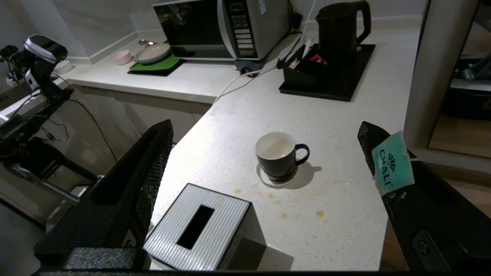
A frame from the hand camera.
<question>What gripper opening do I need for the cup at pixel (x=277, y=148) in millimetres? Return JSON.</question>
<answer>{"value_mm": 104}</answer>
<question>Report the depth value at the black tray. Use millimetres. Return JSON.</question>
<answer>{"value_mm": 815}</answer>
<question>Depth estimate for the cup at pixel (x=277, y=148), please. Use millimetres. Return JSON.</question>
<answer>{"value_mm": 562}</answer>
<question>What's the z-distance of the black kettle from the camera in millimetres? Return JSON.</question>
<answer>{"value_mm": 820}</answer>
